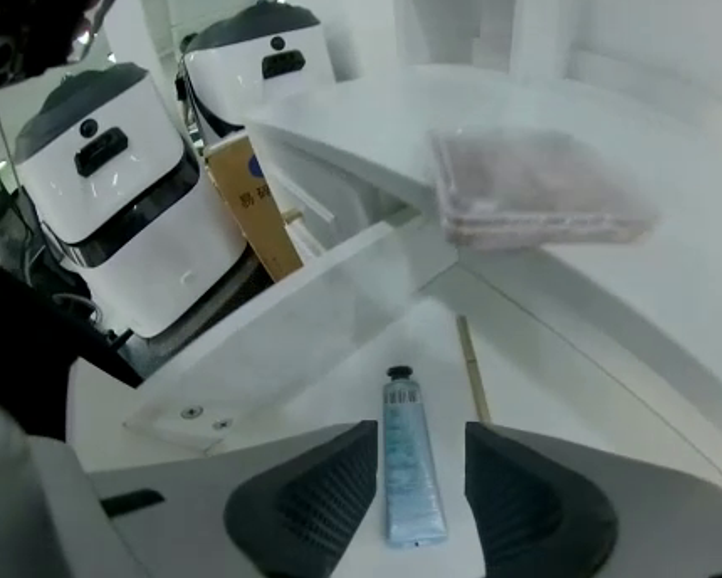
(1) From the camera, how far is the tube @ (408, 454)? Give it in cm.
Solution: 14.4 cm
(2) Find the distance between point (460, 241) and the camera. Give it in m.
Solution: 0.074 m
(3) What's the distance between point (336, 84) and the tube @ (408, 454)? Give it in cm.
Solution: 58.2 cm
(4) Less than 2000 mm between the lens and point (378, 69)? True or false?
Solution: True
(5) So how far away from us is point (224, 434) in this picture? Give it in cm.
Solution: 18.4 cm
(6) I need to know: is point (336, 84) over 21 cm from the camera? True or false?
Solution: True
